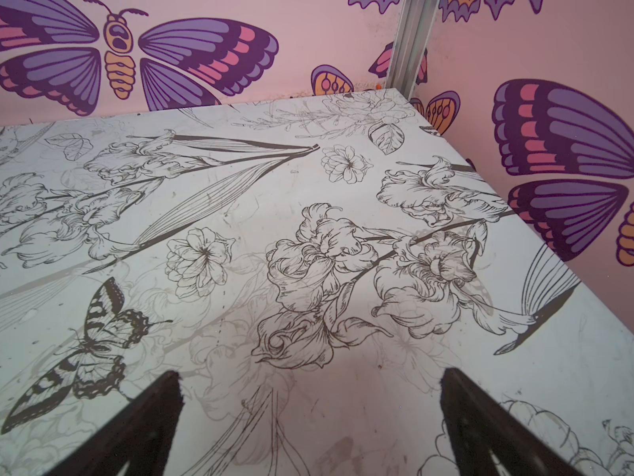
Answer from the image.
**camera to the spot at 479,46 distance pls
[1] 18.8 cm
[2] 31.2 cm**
[2] 31.2 cm

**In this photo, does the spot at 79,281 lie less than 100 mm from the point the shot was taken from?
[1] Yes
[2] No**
[2] No

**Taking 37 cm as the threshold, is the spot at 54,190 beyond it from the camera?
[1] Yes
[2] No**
[2] No

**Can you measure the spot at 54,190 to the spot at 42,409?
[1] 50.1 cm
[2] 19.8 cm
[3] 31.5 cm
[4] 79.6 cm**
[2] 19.8 cm

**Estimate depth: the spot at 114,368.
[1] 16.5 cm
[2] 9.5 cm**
[1] 16.5 cm

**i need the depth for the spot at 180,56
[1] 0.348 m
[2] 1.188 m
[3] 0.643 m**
[1] 0.348 m

